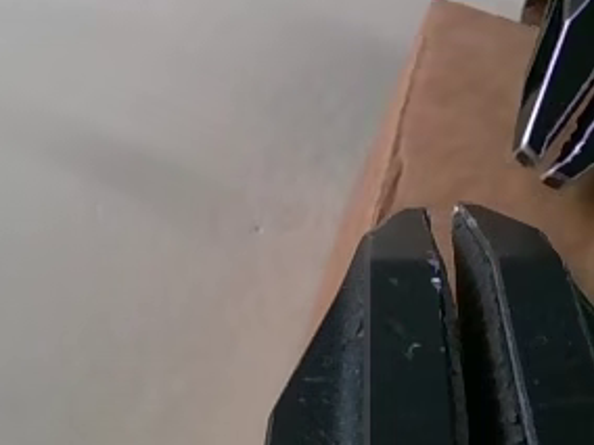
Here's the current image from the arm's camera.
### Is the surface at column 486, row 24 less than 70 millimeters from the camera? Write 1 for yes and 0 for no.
0

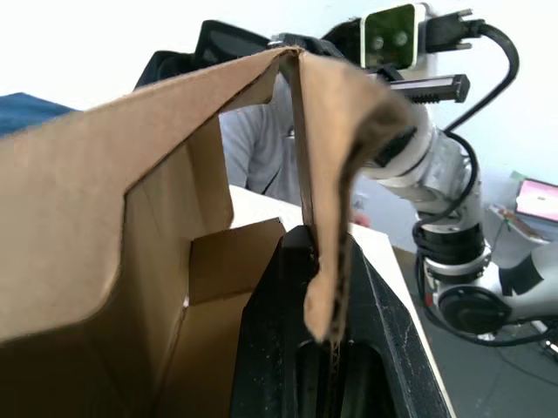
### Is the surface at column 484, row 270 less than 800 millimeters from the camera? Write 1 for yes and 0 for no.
1

